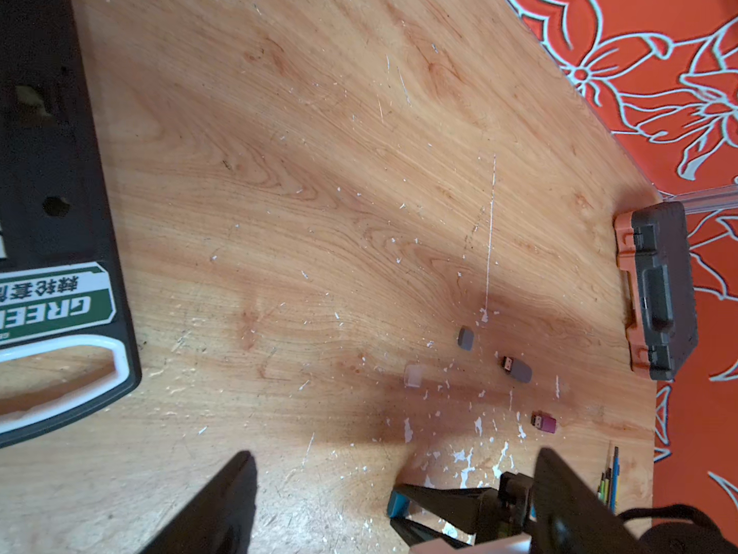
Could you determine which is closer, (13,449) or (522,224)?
(13,449)

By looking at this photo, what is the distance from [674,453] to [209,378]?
2.840 feet

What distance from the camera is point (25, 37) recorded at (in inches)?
6.77

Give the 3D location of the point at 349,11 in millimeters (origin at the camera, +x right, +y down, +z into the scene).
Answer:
(-15, -205, 283)

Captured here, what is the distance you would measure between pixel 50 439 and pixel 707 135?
0.87 m

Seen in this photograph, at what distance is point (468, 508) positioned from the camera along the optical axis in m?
0.25

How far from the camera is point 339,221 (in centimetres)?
27.2

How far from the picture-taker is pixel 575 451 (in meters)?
0.45

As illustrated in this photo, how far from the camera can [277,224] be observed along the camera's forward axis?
0.25 m

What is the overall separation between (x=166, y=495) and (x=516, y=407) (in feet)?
1.10

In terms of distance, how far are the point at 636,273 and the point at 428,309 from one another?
429 mm

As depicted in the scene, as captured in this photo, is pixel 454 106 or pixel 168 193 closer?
pixel 168 193

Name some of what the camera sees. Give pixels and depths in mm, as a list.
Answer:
- black socket holder (30, 148): 172 mm

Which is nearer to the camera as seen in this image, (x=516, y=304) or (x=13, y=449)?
(x=13, y=449)

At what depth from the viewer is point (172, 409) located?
210 mm

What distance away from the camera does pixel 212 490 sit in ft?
0.27

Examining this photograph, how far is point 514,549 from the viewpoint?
8.41 inches

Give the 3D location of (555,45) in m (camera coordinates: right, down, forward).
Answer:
(0.263, -0.306, 0.463)
